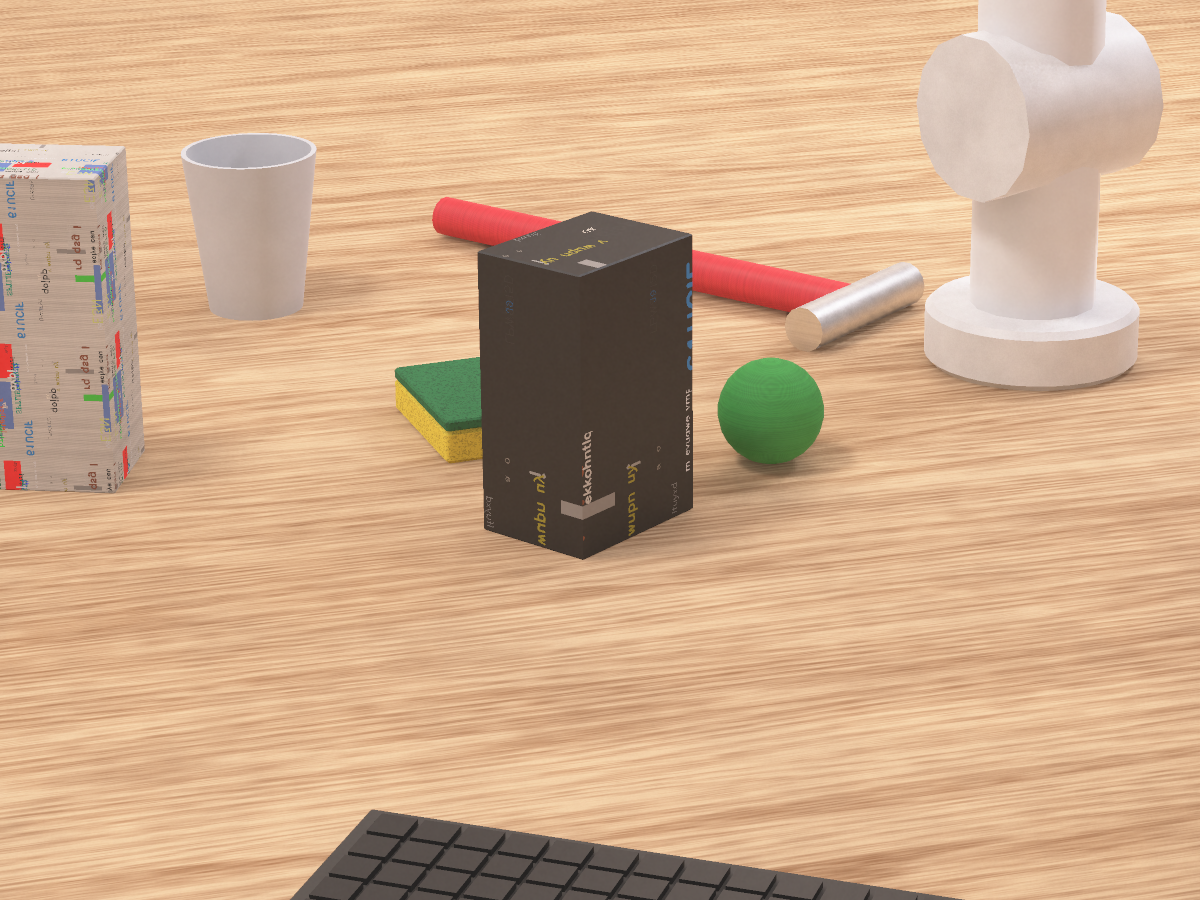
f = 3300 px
The range from the camera to the ball at column 770, row 410 is 1.7 m.
Along the camera's viewing axis, the cup at column 252, row 221 is 2.0 m out.
Taking depth into account, the box at column 586, row 382 and the hammer at column 732, row 278 are 0.4 m apart.
The camera is separated from pixel column 31, row 338 by 1.7 m.
Pixel column 987, row 296 is at a depth of 1.9 m.
The segment joining pixel column 792, row 733 and the cup at column 252, row 221 has a length of 0.6 m.
